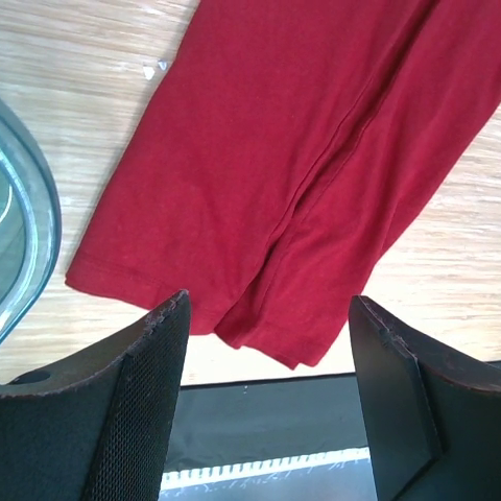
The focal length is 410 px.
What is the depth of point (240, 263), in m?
0.336
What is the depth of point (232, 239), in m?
0.328
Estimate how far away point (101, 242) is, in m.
0.293
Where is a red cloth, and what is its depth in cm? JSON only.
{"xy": [305, 124], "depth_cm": 30.8}
